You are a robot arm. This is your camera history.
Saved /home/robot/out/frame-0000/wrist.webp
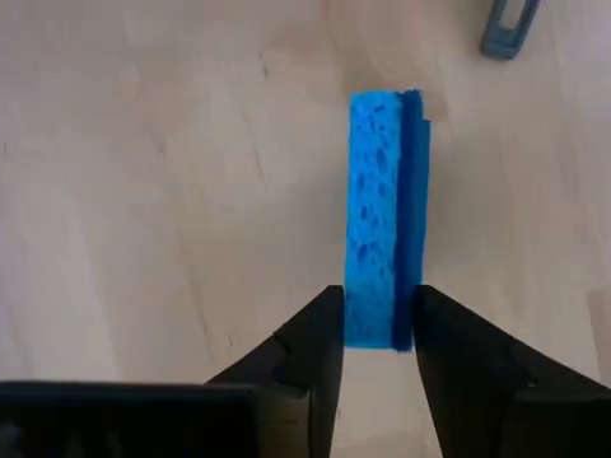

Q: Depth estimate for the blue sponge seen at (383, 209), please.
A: 97 millimetres
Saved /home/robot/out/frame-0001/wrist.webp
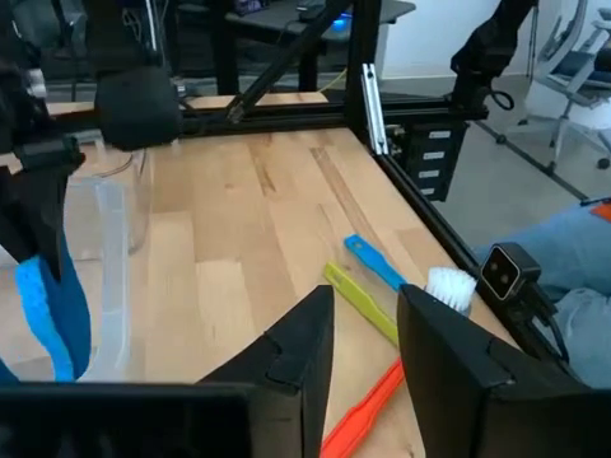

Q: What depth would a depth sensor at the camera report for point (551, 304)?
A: 358 millimetres
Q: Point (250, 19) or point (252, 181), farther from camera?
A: point (250, 19)
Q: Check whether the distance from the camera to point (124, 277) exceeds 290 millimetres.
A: nope
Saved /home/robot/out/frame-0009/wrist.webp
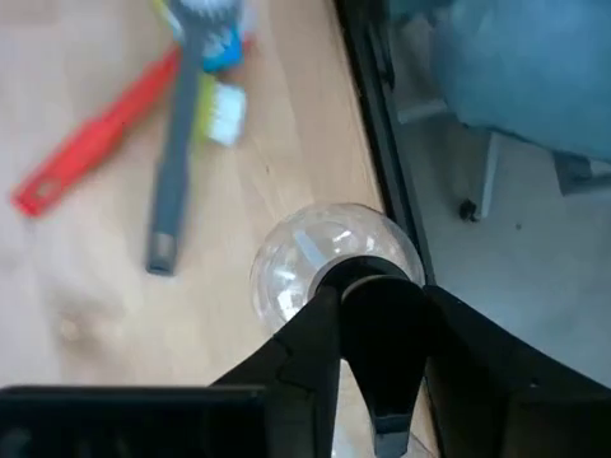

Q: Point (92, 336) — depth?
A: 271 millimetres
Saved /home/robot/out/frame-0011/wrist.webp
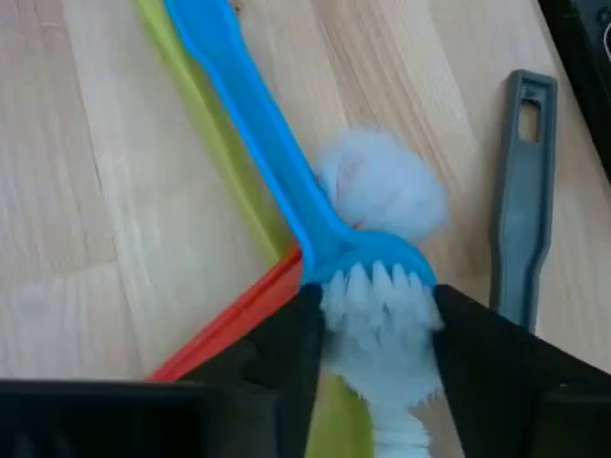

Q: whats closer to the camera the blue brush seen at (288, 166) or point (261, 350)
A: point (261, 350)
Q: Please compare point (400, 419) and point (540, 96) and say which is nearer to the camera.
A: point (400, 419)
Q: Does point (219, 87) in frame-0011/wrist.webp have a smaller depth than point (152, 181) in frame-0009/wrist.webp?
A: yep
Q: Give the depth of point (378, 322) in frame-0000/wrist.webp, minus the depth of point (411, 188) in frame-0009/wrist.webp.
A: -213 millimetres
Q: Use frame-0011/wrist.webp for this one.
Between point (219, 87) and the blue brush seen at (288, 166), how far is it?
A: 38 millimetres
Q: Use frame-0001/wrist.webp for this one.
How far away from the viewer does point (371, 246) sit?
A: 447 millimetres
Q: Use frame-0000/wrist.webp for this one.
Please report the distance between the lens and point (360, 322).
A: 97 millimetres
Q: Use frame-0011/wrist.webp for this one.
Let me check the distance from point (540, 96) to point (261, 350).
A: 149 millimetres
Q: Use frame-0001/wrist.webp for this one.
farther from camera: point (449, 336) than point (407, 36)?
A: nope
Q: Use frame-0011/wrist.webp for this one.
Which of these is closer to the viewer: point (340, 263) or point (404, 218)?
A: point (340, 263)
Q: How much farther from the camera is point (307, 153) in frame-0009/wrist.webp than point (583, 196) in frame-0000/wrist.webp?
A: 112 millimetres
